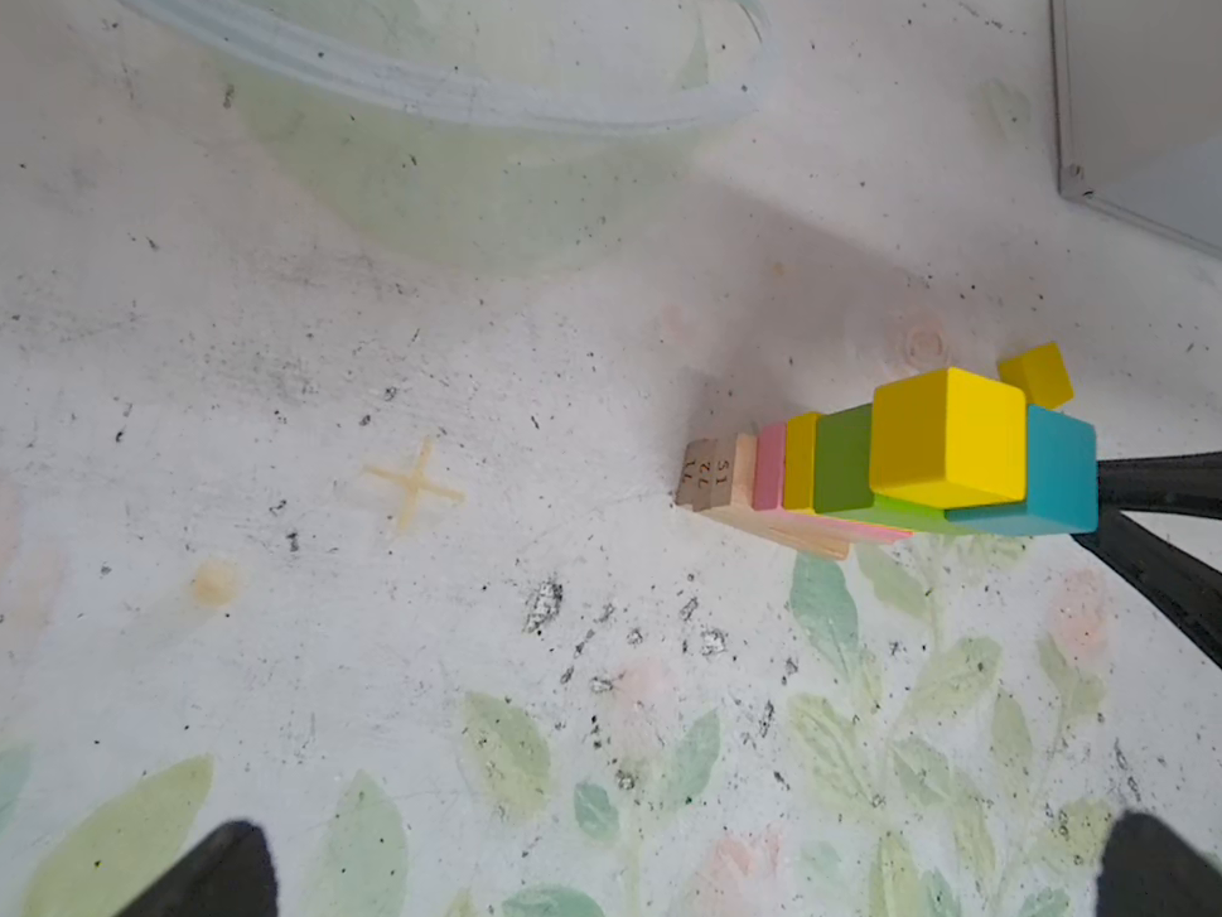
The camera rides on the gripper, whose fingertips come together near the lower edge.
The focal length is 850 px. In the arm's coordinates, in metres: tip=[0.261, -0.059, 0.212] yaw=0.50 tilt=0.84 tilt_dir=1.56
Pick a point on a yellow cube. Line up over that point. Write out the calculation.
Yellow cube: pixel (945, 455)
Where the gripper would land: (377, 710)
Error right in the picture ≈ 0.116 m
Error up in the picture ≈ 0.063 m
Picture right, in the arm's axes = (cos(yaw), sin(yaw)) = (cos(0.50), sin(0.50)) = (0.878, 0.479)
Picture up, in the arm's axes = (-sin(yaw), cos(yaw)) = (-0.479, 0.878)
Move = error right * picture right + error up * picture up = 0.116 * (0.878, 0.479) + 0.063 * (-0.479, 0.878) = (0.072, 0.111) m
New position = tip + move = (0.261, -0.059) + (0.072, 0.111) = (0.333, 0.052) m
Distance to move = sqrt(0.072^2 + 0.111^2) = 0.132 m
Lined up already (within 0.02 m)? 0.132 >= 0.02, so no
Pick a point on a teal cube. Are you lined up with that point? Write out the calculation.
Teal cube: pixel (1063, 487)
Where the gripper would land: (377, 710)
Error right in the picture ≈ 0.160 m
Error up in the picture ≈ 0.059 m
Picture right, in the arm's axes = (cos(yaw), sin(yaw)) = (cos(0.50), sin(0.50)) = (0.878, 0.479)
Picture up, in the arm's axes = (-sin(yaw), cos(yaw)) = (-0.479, 0.878)
Move = error right * picture right + error up * picture up = 0.160 * (0.878, 0.479) + 0.059 * (-0.479, 0.878) = (0.112, 0.128) m
New position = tip + move = (0.261, -0.059) + (0.112, 0.128) = (0.373, 0.069) m
Distance to move = sqrt(0.112^2 + 0.128^2) = 0.170 m
Lined up (within 0.02 m)? 0.170 >= 0.02, so no
